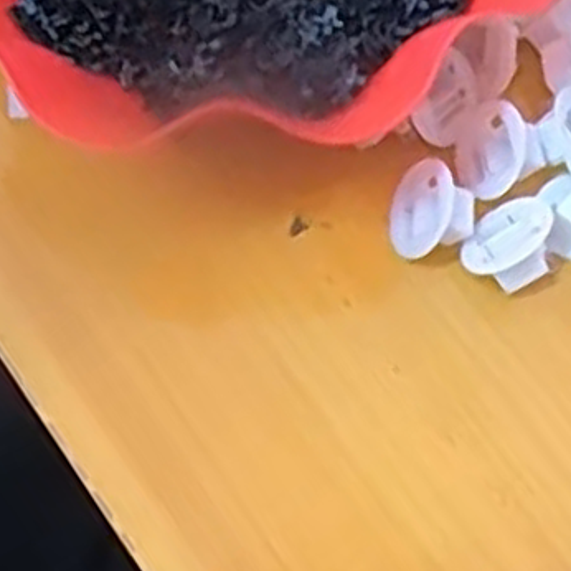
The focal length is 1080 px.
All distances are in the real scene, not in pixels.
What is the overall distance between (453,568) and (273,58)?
0.583 ft

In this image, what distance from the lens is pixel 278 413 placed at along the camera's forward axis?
1.147 feet

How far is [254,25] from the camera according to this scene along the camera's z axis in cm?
38.2

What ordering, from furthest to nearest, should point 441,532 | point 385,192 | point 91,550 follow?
point 91,550 > point 385,192 > point 441,532

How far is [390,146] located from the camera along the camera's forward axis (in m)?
0.371

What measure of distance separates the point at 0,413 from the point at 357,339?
14.0 cm

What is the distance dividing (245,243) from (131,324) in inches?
1.81

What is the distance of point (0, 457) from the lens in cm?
40.3

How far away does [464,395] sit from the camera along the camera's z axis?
0.343 meters

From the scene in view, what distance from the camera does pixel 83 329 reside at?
35.8 centimetres

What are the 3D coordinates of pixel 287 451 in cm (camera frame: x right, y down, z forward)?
(0.1, 5.3, 34.5)

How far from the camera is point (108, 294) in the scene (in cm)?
36.3

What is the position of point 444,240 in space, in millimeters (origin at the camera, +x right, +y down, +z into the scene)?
(52, -15, 351)

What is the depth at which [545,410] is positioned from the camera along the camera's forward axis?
0.339 m

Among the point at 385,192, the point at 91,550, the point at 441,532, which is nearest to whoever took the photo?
the point at 441,532

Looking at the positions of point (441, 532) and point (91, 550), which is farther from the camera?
point (91, 550)

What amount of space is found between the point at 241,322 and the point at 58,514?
0.361 ft

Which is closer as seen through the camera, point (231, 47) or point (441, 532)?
point (441, 532)

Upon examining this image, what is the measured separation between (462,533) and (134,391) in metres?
0.114

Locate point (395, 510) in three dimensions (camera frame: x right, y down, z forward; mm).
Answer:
(34, 70, 332)

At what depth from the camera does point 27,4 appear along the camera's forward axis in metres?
0.374
